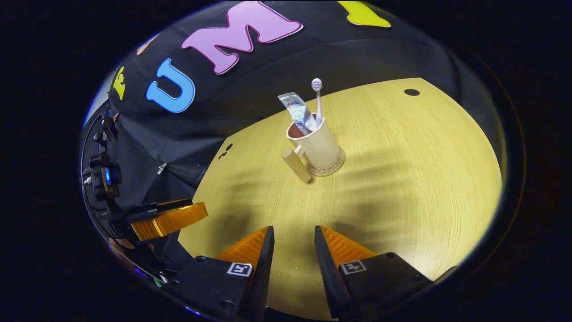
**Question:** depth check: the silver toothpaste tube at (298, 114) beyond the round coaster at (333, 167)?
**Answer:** No.

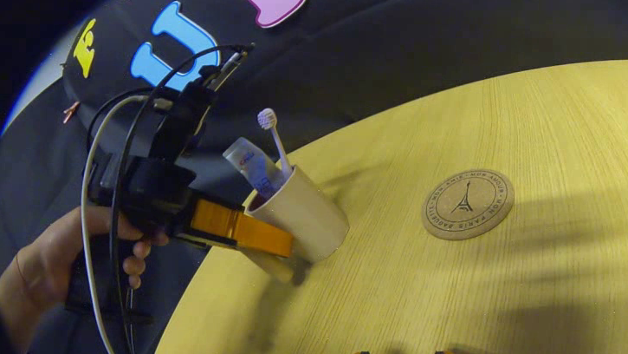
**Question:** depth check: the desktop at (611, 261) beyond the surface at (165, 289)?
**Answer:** No.

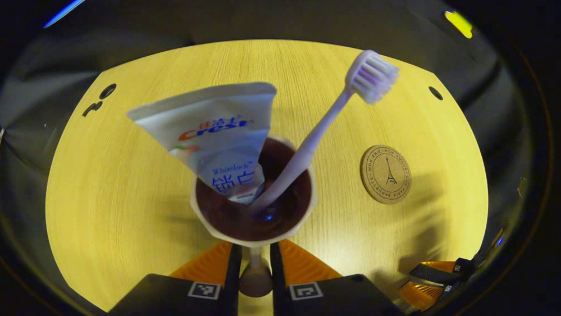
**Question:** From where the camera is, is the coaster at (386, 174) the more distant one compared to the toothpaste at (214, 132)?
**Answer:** Yes.

